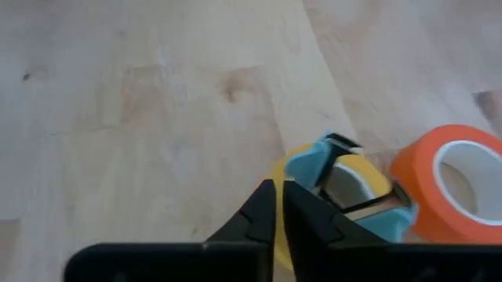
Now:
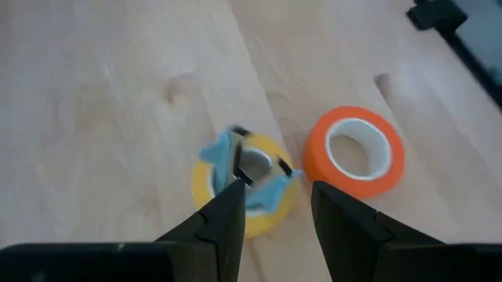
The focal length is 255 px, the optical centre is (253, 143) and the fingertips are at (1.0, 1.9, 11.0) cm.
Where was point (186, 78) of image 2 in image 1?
[249, 74]
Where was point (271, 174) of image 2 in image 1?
[374, 202]
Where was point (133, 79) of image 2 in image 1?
[189, 68]
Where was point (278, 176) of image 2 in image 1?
[392, 208]
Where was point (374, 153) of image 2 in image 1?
[489, 192]
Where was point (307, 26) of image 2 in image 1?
[389, 30]
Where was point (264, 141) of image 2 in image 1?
[357, 158]
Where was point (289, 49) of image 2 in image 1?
[370, 54]
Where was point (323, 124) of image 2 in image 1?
[429, 143]
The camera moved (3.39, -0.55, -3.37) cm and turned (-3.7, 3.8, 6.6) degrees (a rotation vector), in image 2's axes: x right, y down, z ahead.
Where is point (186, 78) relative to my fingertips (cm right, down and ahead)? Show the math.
In image 1: (249, 74)
Lens distortion: small
Without the rotation = (249, 74) rotated by (3.7, -3.8, -6.6) degrees = (223, 58)
Shift in x = 223 - 186 = 37 px
Pixels from centre = 223 - 253 = -30 px
Depth = (focal length * move right - pixels from centre * move ahead) / shift = (255 * 3.39 - (-30) * (-3.37)) / 37 = (864.45 - 101.1) / 37 = 763.35 / 37 = 20.6 cm
Right of the camera = (x - centre x) * depth / focal length = (186 - 253) * 20.6 / 255 = -5.4 cm
Down from the camera = (y - centre y) * depth / focal length = (78 - 143) * 20.6 / 255 = -5.3 cm
From the fingertips = (right, down, depth) - fingertips = (-5.4, -5.3, 20.6) - (1.0, 1.9, 11.0) = (-6.4, -7.2, 9.6) cm
If I closed now, would that point be between the fingertips? no
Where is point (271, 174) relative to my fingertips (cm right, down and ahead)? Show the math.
In image 1: (374, 202)
Lens distortion: small
Without the rotation = (374, 202) rotated by (3.7, -3.8, -6.6) degrees = (357, 171)
Shift in x = 357 - 271 = 86 px
Pixels from centre = 357 - 253 = 104 px
Depth = (focal length * move right - pixels from centre * move ahead) / shift = (255 * 3.39 - 104 * (-3.37)) / 86 = (864.45 - (-350.48)) / 86 = 1214.93 / 86 = 14.1 cm
Right of the camera = (x - centre x) * depth / focal length = (271 - 253) * 14.1 / 255 = 1.0 cm
Down from the camera = (y - centre y) * depth / focal length = (174 - 143) * 14.1 / 255 = 1.7 cm
From the fingertips = (right, down, depth) - fingertips = (1.0, 1.7, 14.1) - (1.0, 1.9, 11.0) = (0.0, -0.2, 3.1) cm
If I closed now, would that point be between the fingertips? no
